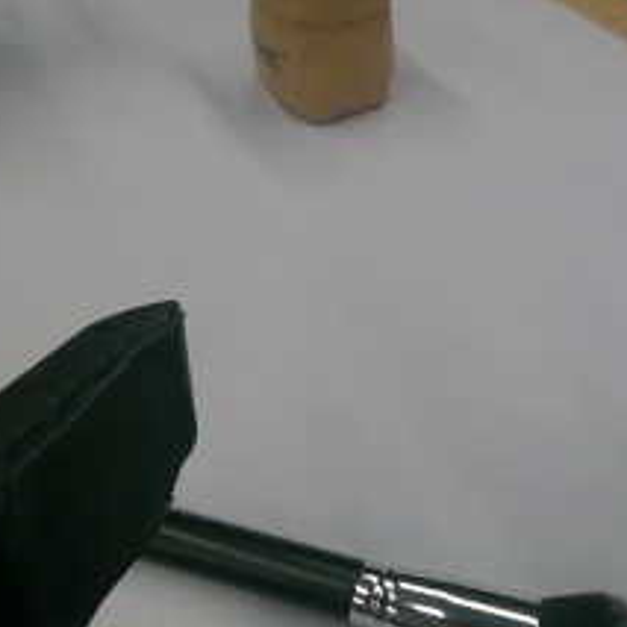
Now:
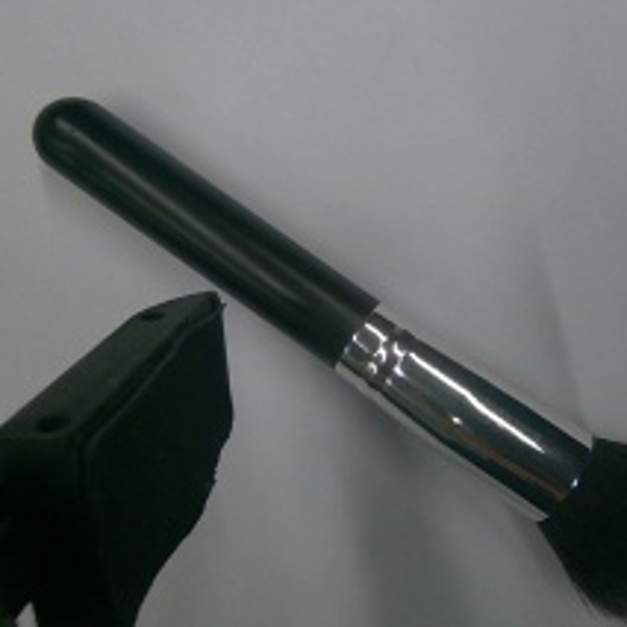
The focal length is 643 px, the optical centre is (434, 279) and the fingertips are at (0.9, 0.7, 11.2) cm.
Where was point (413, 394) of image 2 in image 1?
[406, 611]
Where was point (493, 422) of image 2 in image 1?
[466, 608]
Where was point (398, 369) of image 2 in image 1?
[392, 595]
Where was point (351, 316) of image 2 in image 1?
[350, 573]
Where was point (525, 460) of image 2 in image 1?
out of view
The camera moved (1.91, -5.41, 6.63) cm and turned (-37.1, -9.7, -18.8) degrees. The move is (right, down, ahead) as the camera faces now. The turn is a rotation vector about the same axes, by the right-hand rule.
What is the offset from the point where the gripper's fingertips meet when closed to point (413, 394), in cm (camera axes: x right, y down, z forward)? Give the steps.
In image 1: (406, 611)
Lens distortion: small
Corrected for the turn = (406, 611) rotated by (37.1, 9.7, 18.8) degrees = (485, 168)
Disparity in y = 168 − 394 = -226 px
Pixels from centre = 168 − 279 = -111 px
Depth = (focal length × move down − pixels from centre × move ahead) / disparity = (643 × (-5.41) − (-111) × 6.63) / (-226) = (-3478.63 − (-735.93)) / (-226) = -2742.7 / (-226) = 12.1 cm
Right of the camera = (x − centre x) × depth / focal length = (413 − 434) × 12.1 / 643 = -0.4 cm
Down from the camera = (y − centre y) × depth / focal length = (394 − 279) × 12.1 / 643 = 2.2 cm
From the fingertips = (right, down, depth) − fingertips = (-0.4, 2.2, 12.1) − (0.9, 0.7, 11.2) = (-1.3, 1.5, 0.9) cm
Between the fingers? maybe
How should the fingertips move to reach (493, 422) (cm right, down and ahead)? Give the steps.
In image 1: (466, 608)
Lens distortion: small
Corrected for the turn = (466, 608) rotated by (37.1, 9.7, 18.8) degrees = (537, 184)
Disparity in y = 184 − 422 = -238 px
Pixels from centre = 184 − 279 = -95 px
Depth = (focal length × move down − pixels from centre × move ahead) / disparity = (643 × (-5.41) − (-95) × 6.63) / (-238) = (-3478.63 − (-629.85)) / (-238) = -2848.78 / (-238) = 12.0 cm
Right of the camera = (x − centre x) × depth / focal length = (493 − 434) × 12.0 / 643 = 1.1 cm
Down from the camera = (y − centre y) × depth / focal length = (422 − 279) × 12.0 / 643 = 2.7 cm
From the fingertips = (right, down, depth) − fingertips = (1.1, 2.7, 12.0) − (0.9, 0.7, 11.2) = (0.2, 2.0, 0.8) cm
Between the fingers? no
